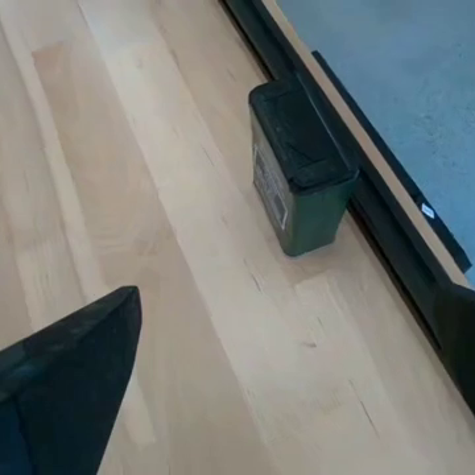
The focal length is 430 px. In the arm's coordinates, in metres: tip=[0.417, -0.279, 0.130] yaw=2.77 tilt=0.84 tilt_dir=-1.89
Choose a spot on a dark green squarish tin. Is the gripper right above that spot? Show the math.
Dark green squarish tin: at (302, 168)
Spot straight below the gripper: (276, 384)
Error right in the image: about 0.011 m
Error up in the image: about 0.073 m
Image right, in the arm's axes = (cos(yaw), sin(yaw)) = (cos(2.77), sin(2.77)) = (-0.932, 0.363)
Image up, in the arm's axes = (-sin(yaw), cos(yaw)) = (-0.363, -0.932)
Move = error right * image right + error up * image up = 0.011 * (-0.932, 0.363) + 0.073 * (-0.363, -0.932) = (-0.037, -0.064) m
Goal = tip + move = (0.417, -0.279) + (-0.037, -0.064) = (0.380, -0.343) m
Distance to move = sqrt((-0.037)^2 + (-0.064)^2) = 0.074 m
Lined up (within 0.02 m)? 0.074 >= 0.02, so no
